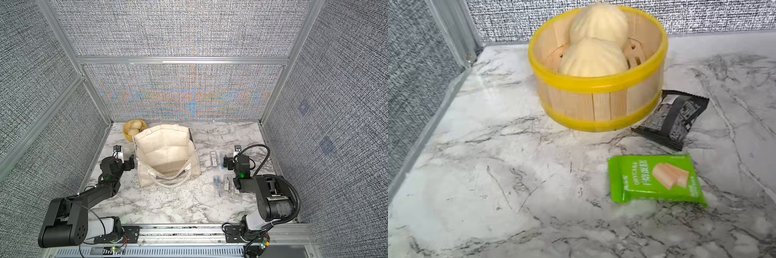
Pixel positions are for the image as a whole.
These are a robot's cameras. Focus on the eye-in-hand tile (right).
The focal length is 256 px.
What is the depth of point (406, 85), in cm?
35.0
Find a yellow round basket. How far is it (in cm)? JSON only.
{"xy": [598, 105], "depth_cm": 25.9}
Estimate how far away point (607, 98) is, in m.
0.254
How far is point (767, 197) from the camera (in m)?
0.221
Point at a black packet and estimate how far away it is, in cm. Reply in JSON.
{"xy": [673, 119], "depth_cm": 25.7}
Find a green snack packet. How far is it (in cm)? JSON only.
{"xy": [655, 181], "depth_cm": 22.3}
